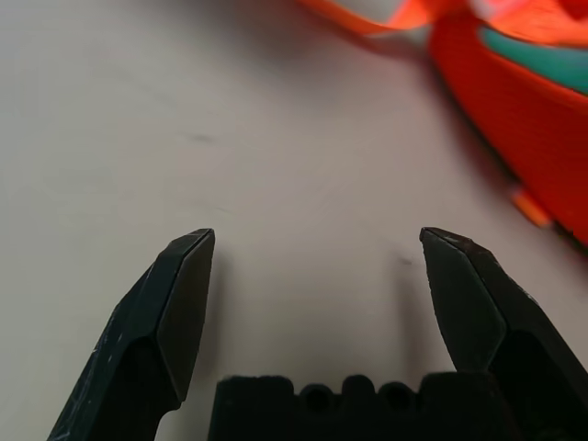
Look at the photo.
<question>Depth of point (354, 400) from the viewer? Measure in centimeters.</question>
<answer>6.1 cm</answer>
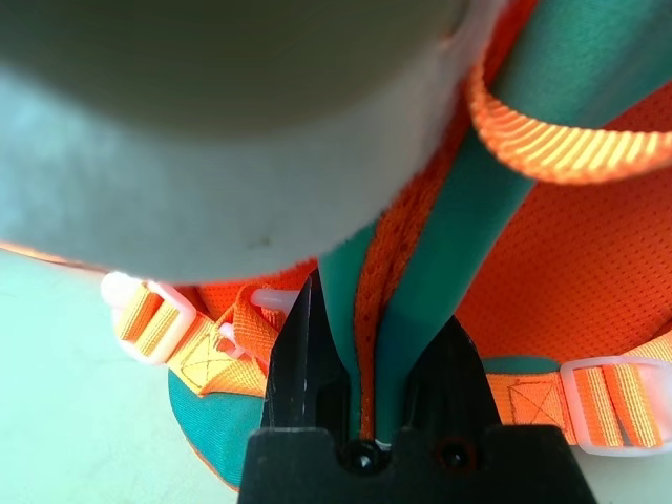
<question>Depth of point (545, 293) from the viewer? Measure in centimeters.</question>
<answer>11.1 cm</answer>
